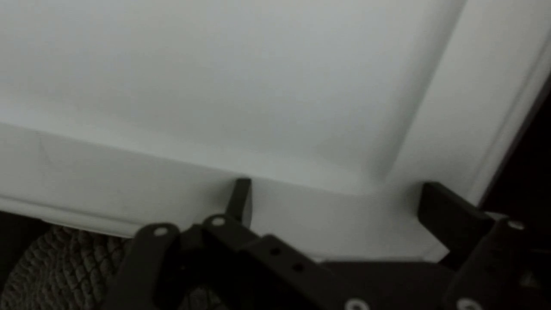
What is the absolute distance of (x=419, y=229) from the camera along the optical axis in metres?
0.164

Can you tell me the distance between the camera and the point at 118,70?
0.459ft

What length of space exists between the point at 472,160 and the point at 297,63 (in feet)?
0.313

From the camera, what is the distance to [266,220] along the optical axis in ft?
0.531

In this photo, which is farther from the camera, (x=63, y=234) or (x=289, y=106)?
(x=63, y=234)

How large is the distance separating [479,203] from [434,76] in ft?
0.231

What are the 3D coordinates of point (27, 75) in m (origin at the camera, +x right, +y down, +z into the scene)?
(-0.111, -0.036, 0.141)

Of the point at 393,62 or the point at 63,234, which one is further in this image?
the point at 63,234

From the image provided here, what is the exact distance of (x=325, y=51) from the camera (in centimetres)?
13.7

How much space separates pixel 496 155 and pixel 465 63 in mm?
47

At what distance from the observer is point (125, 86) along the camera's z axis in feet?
0.467

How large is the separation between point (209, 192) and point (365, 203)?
7.8 centimetres

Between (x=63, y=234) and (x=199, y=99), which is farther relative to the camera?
(x=63, y=234)

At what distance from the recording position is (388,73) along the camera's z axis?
0.458 feet

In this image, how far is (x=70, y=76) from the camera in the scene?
141 millimetres

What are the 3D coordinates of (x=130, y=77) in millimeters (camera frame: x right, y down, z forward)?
(-66, -35, 141)

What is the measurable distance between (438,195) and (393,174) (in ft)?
0.071

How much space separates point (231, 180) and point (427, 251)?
0.110 m

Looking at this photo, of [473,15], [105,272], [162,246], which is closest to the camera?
[162,246]

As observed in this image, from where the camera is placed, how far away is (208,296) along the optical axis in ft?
0.591

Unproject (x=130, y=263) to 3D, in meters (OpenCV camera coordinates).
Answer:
(-0.043, 0.031, 0.092)

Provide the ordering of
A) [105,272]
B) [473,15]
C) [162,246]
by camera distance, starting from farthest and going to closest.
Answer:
[105,272], [473,15], [162,246]

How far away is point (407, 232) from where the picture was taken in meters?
0.164
